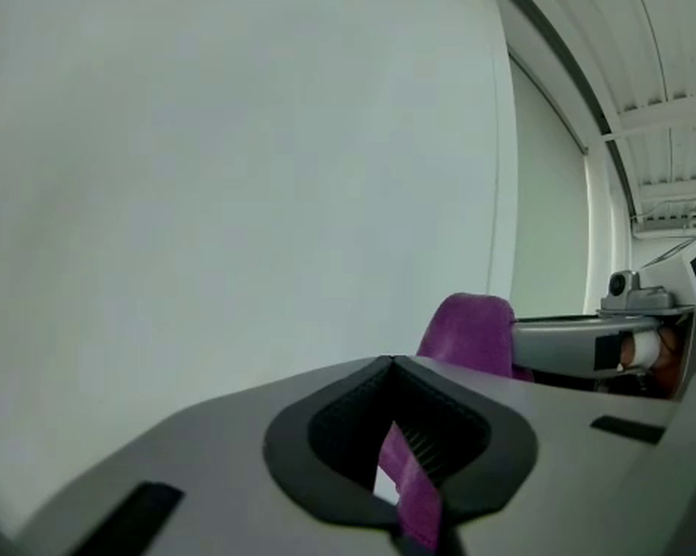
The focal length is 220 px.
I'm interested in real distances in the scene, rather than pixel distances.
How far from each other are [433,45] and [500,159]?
321 mm

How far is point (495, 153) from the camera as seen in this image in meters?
0.405

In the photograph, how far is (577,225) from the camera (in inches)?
41.04

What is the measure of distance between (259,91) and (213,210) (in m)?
0.178

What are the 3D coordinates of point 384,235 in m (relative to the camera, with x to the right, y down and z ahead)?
(0.054, -0.064, 0.331)

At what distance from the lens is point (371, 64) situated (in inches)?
11.39

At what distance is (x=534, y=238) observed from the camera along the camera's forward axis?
2.595 feet

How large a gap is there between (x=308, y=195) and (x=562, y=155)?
1.752 metres

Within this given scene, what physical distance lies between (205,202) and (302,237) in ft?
0.421

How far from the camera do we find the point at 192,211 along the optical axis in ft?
0.809

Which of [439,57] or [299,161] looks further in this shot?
[439,57]

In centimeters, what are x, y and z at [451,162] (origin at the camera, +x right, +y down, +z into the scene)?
(19.3, -22.0, 36.2)

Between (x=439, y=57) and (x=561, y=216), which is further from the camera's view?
(x=561, y=216)

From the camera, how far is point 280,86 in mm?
255

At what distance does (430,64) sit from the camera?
32.6cm

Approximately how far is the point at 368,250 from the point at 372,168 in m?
0.126

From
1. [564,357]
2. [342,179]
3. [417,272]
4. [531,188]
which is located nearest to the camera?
[564,357]

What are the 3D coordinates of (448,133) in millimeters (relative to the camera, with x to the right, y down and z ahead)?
(189, -285, 354)

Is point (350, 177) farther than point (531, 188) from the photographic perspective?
No

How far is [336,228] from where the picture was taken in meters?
0.306

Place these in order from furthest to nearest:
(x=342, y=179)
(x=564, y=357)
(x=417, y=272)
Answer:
(x=417, y=272)
(x=342, y=179)
(x=564, y=357)

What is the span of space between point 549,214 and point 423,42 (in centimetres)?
106.8

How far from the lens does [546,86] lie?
2.643ft
